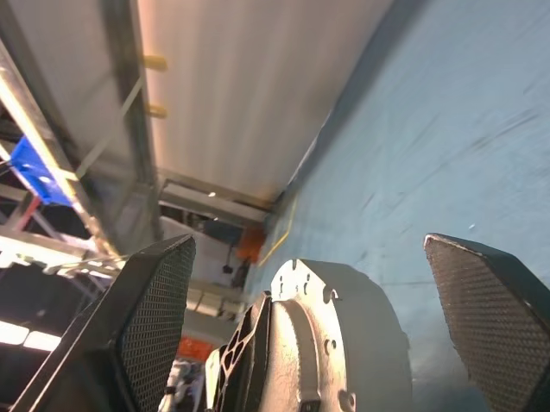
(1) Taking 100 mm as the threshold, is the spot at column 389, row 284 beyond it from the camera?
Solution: Yes.
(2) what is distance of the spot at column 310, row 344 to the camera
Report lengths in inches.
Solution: 3.6 in.
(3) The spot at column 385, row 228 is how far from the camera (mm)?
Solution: 319 mm.
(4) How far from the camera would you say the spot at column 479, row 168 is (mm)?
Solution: 223 mm.
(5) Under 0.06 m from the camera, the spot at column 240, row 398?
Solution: No.
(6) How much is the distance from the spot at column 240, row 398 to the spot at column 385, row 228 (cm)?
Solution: 23.6 cm.
